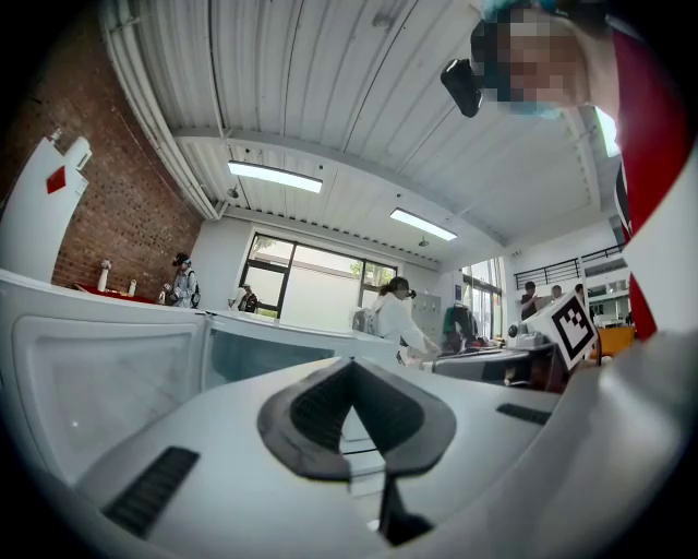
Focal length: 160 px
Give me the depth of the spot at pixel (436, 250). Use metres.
3.71 meters
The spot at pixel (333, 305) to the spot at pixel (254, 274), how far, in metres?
1.73 meters
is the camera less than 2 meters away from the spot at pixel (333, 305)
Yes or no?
No
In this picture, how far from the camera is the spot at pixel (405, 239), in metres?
3.45 meters
